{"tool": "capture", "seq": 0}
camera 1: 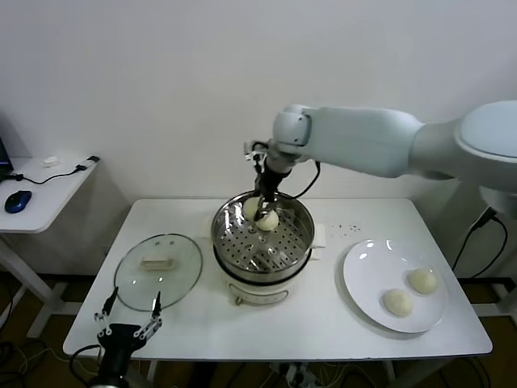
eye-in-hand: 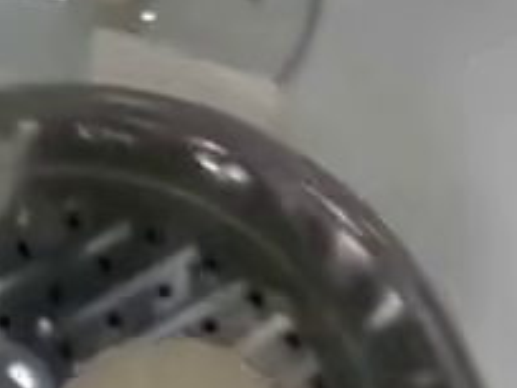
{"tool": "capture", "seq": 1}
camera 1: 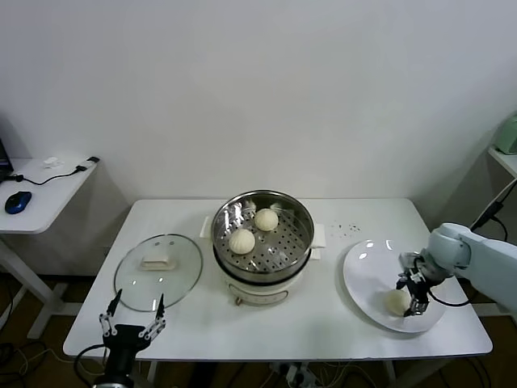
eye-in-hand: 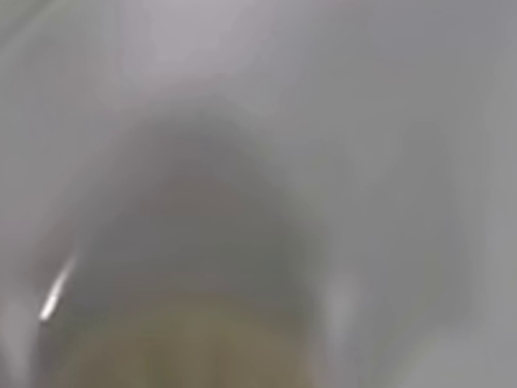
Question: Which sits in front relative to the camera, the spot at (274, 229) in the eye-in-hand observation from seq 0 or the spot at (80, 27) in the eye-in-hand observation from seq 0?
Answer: The spot at (274, 229) in the eye-in-hand observation from seq 0, by the look of it.

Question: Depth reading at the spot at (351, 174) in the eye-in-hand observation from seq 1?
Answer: Around 25.5 centimeters.

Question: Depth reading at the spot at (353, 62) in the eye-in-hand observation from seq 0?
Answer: 59.5 centimeters from the camera.

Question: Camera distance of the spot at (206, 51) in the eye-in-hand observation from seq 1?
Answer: It's roughly 24.3 centimeters from the lens.

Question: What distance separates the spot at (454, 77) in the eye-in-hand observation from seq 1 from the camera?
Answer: It's roughly 25.9 centimeters from the lens.

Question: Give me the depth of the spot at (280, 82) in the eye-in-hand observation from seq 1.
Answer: Approximately 25.0 centimeters.

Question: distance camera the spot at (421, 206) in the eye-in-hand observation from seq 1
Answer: About 25.8 centimeters.

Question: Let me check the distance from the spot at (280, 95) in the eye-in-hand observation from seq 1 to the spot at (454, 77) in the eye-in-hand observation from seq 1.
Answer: roughly 5.1 centimeters

